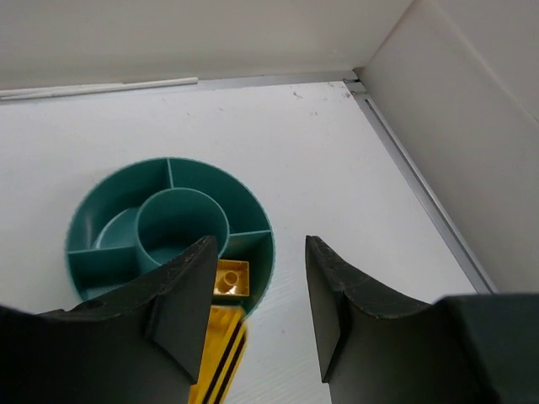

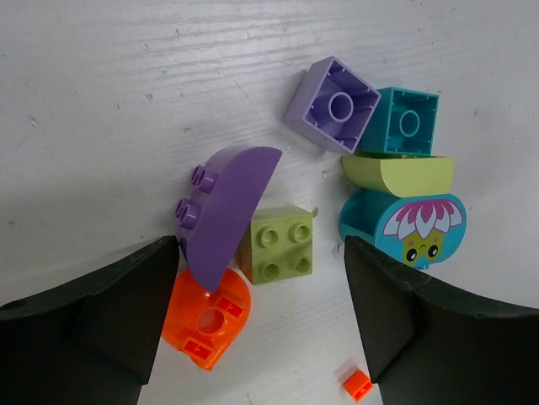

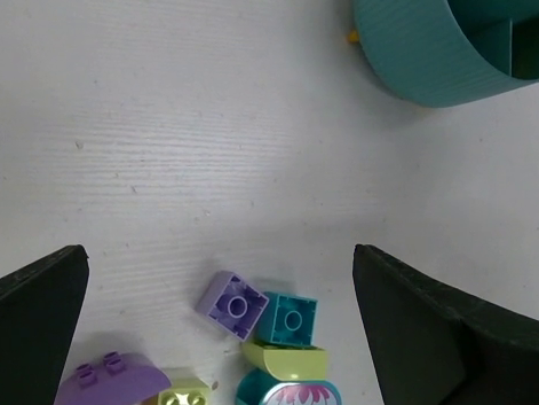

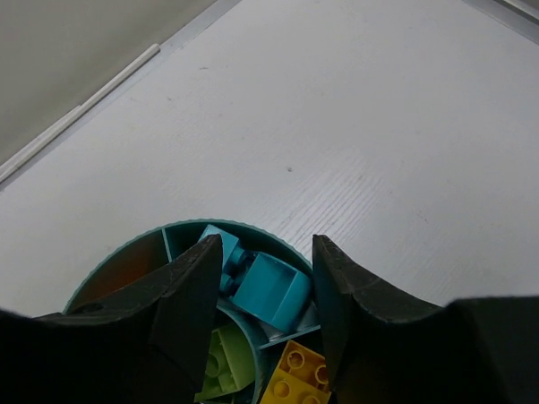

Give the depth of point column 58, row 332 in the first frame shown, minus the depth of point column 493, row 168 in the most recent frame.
-248mm

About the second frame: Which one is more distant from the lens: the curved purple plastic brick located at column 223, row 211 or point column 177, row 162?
Point column 177, row 162

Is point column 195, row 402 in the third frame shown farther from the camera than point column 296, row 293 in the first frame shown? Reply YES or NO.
NO

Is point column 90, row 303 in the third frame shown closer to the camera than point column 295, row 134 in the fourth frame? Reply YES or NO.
YES

